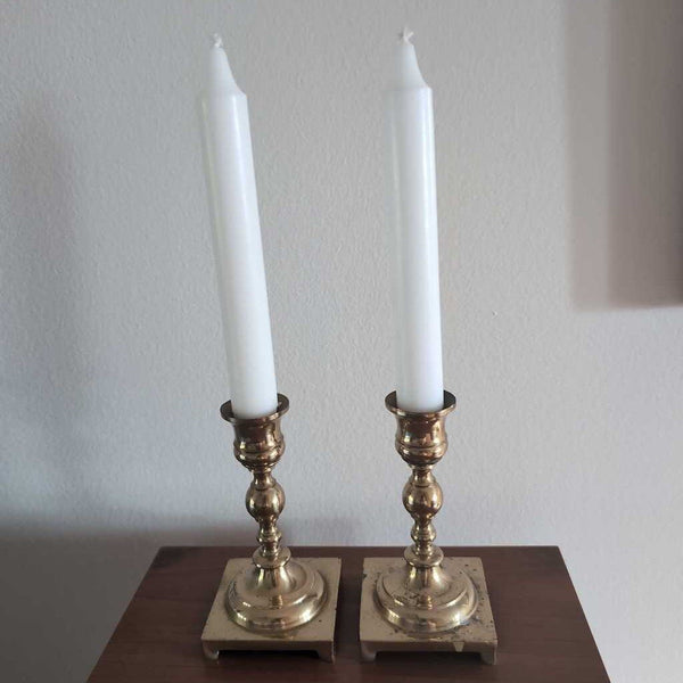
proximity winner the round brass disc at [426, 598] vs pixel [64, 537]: The round brass disc at [426, 598]
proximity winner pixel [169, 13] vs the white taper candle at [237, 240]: The white taper candle at [237, 240]
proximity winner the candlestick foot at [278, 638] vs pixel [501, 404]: The candlestick foot at [278, 638]
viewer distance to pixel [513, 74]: 55 centimeters
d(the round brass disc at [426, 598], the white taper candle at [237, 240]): 21 centimeters
